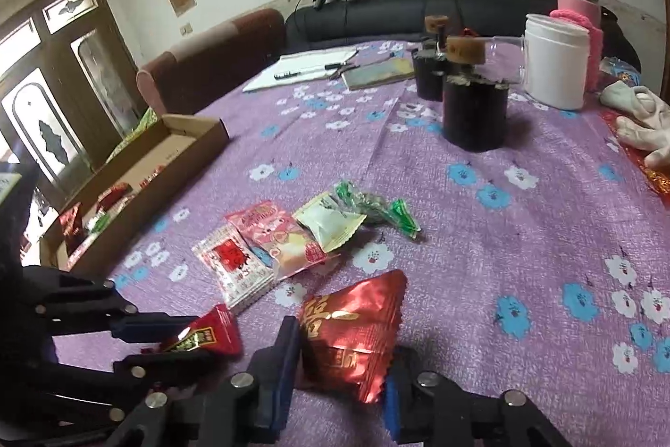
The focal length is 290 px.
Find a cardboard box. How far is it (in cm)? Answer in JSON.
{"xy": [158, 181], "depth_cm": 27.0}
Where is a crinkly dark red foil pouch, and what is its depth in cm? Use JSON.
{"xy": [351, 332], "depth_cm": 10.1}
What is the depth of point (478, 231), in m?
0.167
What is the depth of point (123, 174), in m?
0.378
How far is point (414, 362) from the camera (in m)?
0.091
